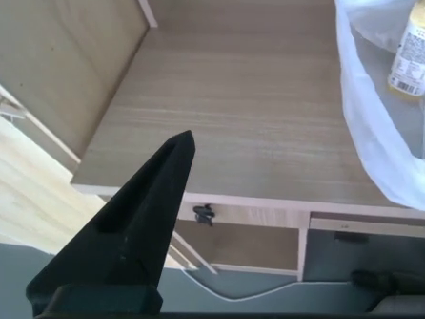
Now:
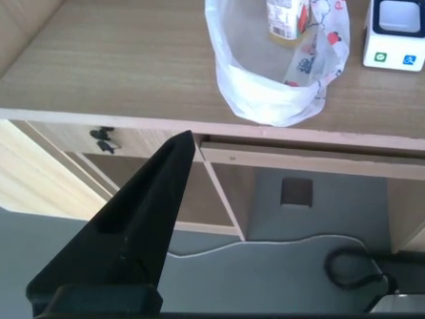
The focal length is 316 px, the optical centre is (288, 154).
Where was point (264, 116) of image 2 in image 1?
out of view
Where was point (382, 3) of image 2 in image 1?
out of view
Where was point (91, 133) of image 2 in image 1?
[195, 209]
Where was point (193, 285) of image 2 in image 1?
out of view
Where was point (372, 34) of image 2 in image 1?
out of view
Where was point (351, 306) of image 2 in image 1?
out of view
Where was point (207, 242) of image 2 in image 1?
[260, 283]
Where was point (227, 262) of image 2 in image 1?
[284, 306]
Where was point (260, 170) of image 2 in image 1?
hidden
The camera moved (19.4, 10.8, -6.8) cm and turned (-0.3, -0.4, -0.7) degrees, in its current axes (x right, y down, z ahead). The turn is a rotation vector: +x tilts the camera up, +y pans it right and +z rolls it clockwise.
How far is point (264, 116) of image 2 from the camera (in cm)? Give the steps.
In image 1: out of view, so can't triangulate
Depth ~ 41.4 cm
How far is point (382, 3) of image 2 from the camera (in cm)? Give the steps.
In image 1: out of view, so can't triangulate
Depth ~ 50.9 cm
